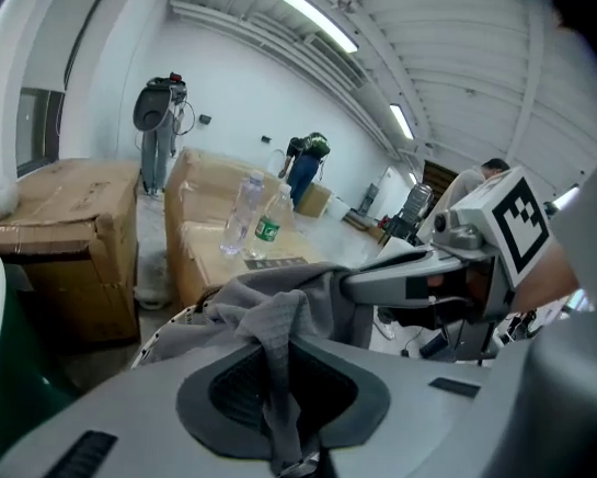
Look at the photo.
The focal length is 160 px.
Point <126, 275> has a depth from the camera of 32cm.
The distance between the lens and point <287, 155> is 231cm.
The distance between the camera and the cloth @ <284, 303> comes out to 10cm.
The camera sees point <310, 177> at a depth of 217cm.
